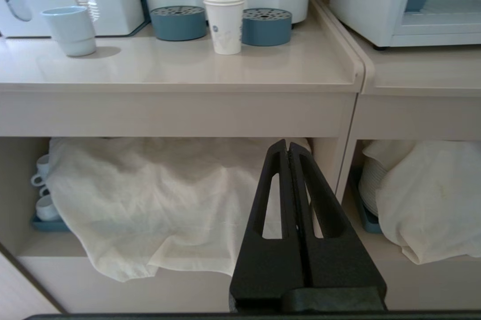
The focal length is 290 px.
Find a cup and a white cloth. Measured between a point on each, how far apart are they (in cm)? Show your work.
Cup: at (69, 22), depth ≈ 51.2 cm
White cloth: at (152, 194), depth ≈ 74.6 cm
Offset across the image ≈ 33.4 cm
Depth offset = 74.6 − 51.2 = 23.4 cm
Distance = √(offset across the image² + depth offset²) = √(33.4² + 23.4²) = 40.8 cm
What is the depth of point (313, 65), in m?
0.52
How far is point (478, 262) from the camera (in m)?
0.78
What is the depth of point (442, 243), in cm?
76.6
